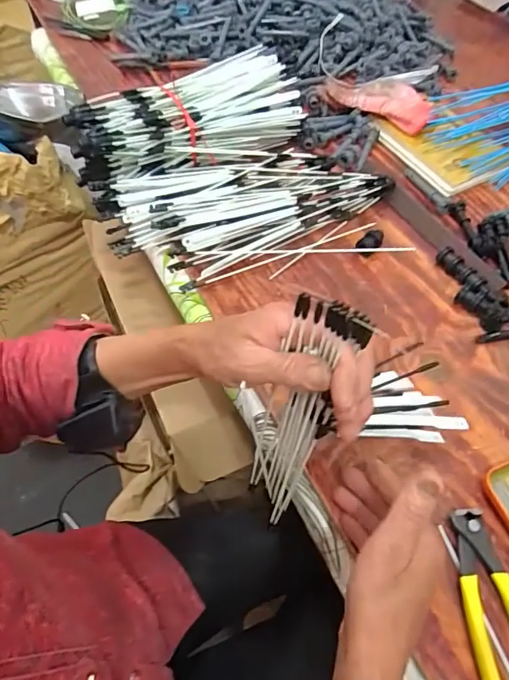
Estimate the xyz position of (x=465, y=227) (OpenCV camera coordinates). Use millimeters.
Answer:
(287, -152, 616)

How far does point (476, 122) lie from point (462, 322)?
0.393 metres

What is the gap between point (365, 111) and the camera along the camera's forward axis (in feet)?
2.398

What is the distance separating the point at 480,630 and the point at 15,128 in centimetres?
88.3

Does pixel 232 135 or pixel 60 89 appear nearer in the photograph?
pixel 232 135

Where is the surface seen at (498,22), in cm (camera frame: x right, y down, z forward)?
(58.2, -75.4, 108.5)

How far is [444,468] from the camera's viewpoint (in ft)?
1.377

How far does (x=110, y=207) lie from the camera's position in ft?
1.959

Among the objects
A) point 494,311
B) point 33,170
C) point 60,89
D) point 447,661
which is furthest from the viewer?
point 60,89

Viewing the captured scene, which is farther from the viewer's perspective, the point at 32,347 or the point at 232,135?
the point at 232,135

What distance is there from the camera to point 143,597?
481 mm

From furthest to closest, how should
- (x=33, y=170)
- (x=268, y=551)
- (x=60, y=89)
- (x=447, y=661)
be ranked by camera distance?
1. (x=60, y=89)
2. (x=33, y=170)
3. (x=268, y=551)
4. (x=447, y=661)

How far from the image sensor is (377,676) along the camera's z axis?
25.3 centimetres

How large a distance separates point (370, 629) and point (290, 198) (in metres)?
0.464

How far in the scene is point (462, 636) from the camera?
341mm

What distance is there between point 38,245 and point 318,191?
0.533m

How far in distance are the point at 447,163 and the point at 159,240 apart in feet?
1.440

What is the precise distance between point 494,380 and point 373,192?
0.962 ft

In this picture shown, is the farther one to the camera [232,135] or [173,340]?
[232,135]

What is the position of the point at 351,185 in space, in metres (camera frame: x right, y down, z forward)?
(0.129, -0.204, 0.605)

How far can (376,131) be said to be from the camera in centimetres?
72.3

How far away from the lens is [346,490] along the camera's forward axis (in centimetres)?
38.7

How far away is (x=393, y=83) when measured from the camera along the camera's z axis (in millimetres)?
751
